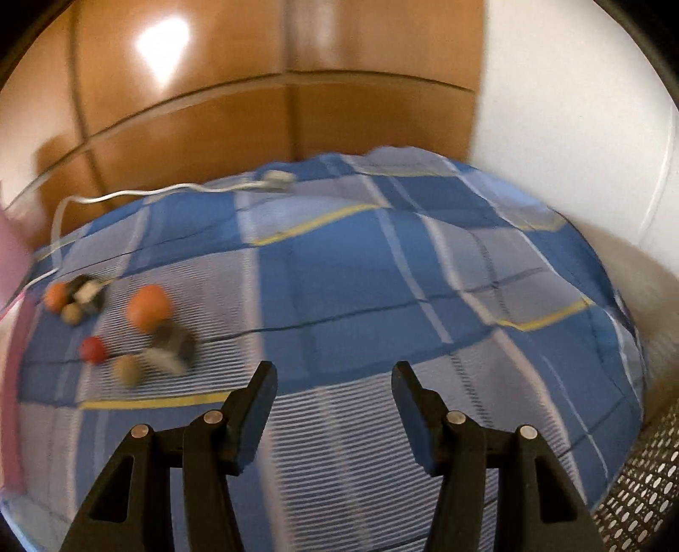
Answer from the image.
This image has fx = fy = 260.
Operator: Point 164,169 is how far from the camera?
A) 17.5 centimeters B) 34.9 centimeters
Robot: B)
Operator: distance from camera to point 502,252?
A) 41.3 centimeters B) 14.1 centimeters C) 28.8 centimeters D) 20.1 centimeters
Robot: D)
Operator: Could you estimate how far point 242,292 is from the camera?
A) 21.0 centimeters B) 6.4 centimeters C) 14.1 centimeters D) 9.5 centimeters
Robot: A)
